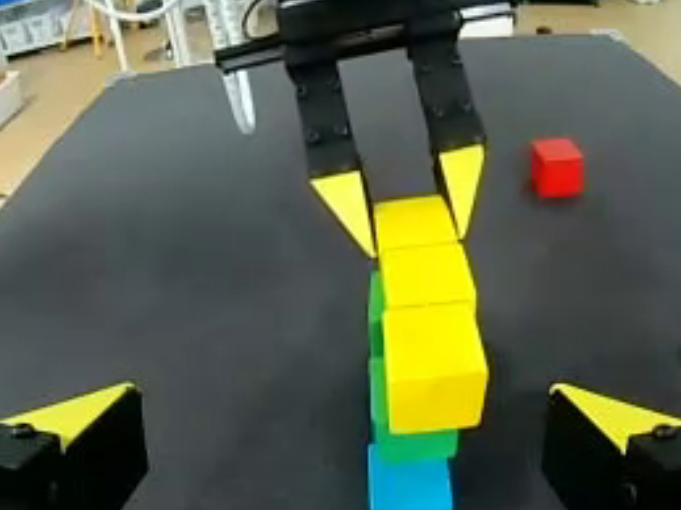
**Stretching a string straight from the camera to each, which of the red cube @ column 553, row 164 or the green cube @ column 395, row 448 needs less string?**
the green cube

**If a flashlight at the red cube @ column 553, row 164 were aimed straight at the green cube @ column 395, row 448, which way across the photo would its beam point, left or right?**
left

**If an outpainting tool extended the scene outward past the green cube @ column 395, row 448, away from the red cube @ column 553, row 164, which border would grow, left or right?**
left

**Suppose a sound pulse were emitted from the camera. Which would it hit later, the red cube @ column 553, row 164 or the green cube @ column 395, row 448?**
the red cube

